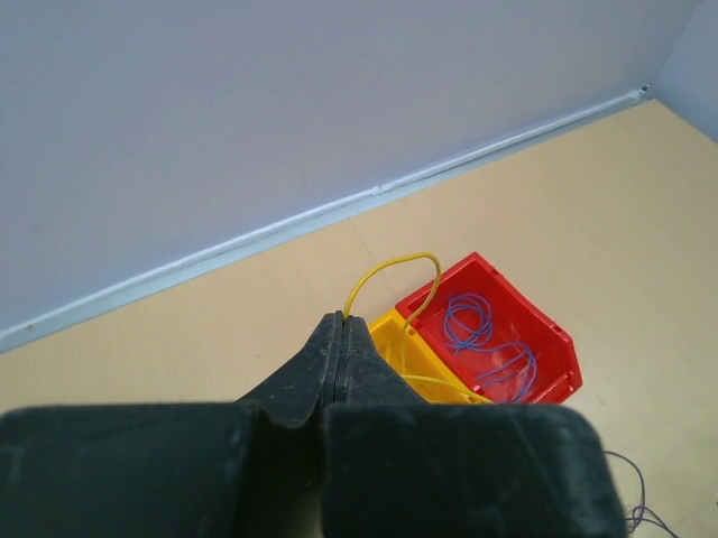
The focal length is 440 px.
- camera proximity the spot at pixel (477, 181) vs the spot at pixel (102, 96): the spot at pixel (102, 96)
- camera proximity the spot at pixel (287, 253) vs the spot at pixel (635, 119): the spot at pixel (287, 253)
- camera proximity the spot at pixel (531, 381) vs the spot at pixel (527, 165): the spot at pixel (531, 381)
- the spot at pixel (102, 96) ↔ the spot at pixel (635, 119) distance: 78.0 cm
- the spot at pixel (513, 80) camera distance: 61.4 cm
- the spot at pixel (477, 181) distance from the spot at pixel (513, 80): 14.7 cm
